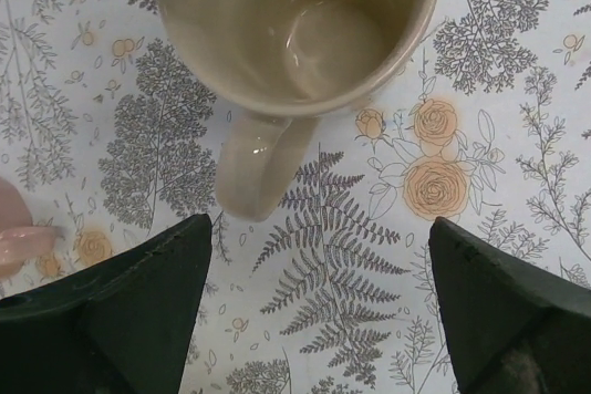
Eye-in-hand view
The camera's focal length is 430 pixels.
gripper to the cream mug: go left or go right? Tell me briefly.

Looks like left.

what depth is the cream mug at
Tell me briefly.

Depth: 262 mm.

